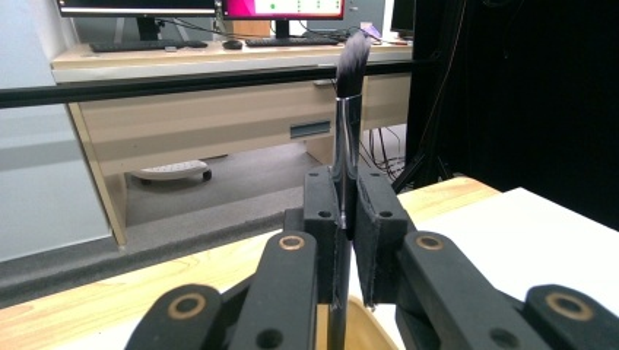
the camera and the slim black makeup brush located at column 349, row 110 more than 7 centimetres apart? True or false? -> true
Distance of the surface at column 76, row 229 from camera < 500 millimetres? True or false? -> false
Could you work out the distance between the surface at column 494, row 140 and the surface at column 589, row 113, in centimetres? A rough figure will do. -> about 38 centimetres
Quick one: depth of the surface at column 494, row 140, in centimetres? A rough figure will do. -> about 137 centimetres
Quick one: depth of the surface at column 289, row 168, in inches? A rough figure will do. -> about 79 inches
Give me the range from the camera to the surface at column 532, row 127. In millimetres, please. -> about 1196 millimetres
